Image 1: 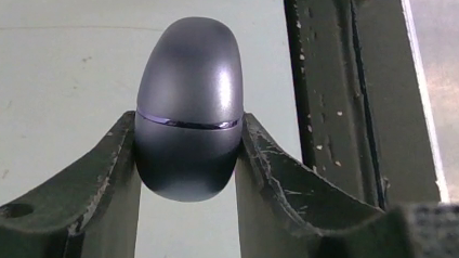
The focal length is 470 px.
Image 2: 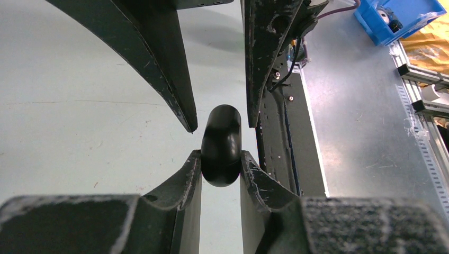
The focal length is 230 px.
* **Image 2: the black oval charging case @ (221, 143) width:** 23 mm
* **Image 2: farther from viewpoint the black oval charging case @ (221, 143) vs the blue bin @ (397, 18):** the blue bin
